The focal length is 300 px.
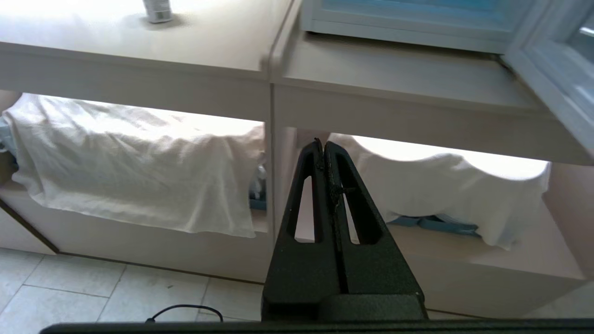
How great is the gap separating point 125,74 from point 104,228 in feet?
2.100

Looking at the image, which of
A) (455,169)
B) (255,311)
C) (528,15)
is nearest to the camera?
(528,15)

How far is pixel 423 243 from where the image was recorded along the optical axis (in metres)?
0.835

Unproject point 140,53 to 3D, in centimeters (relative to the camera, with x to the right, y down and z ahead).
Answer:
(-24.4, -17.8, 46.6)

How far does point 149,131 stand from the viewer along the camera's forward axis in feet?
2.647

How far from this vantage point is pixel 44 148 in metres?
0.829

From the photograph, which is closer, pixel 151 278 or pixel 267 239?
pixel 267 239

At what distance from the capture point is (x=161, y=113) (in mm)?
827

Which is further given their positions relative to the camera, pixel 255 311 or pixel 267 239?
pixel 255 311

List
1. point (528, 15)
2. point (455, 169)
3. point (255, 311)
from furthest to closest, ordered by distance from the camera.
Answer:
point (255, 311), point (455, 169), point (528, 15)

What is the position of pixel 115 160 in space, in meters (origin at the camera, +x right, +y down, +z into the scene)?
(-0.498, -0.020, 0.820)

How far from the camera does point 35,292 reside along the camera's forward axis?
1073mm

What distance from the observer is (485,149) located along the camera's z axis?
1.649ft

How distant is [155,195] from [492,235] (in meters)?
0.905

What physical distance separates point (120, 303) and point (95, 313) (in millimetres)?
81

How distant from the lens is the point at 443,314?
1.083 m

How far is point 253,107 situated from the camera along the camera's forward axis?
511mm

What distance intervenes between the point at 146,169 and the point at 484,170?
2.777ft

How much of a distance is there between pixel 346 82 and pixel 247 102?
0.167m

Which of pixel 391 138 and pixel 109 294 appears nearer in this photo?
pixel 391 138

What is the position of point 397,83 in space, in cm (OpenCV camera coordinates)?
(15.0, -12.7, 45.3)

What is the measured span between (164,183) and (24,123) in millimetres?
409

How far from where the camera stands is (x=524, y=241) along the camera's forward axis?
0.863 metres
